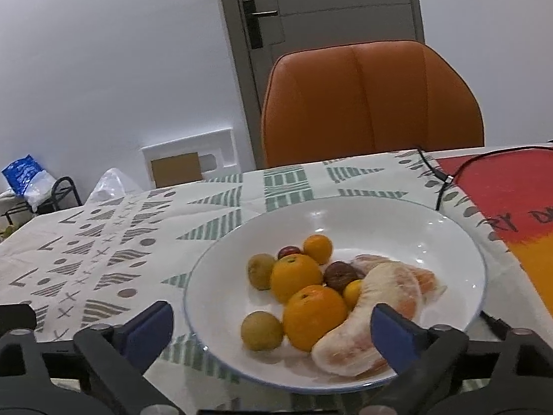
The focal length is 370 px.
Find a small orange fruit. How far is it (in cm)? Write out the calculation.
Position in the image: (315, 311)
Edge pixels: (287, 336), (336, 292)
Size in pixels = √((336 - 287)² + (336 - 292)²) = 66 px
Physical size ≈ 4.0 cm
Distance from the camera = focal length × physical size / size in pixels = 370 × 4.0 / 66 = 22.4 cm
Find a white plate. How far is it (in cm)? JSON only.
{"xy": [401, 229], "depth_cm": 29.0}
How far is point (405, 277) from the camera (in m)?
0.226
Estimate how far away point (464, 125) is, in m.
0.686
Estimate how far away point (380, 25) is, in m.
1.467
